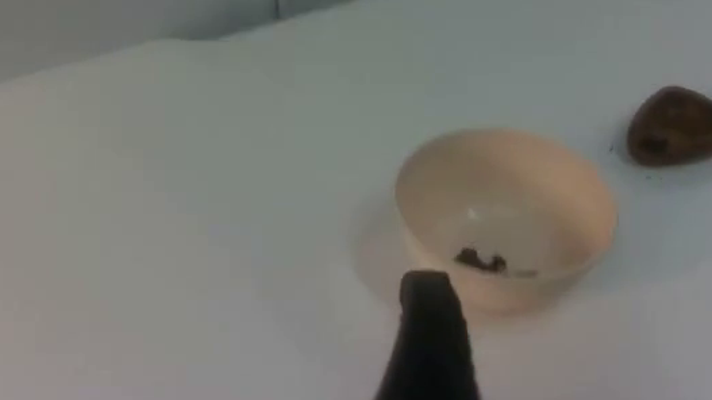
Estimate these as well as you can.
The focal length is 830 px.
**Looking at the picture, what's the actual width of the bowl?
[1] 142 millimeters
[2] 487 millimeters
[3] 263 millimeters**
[1]

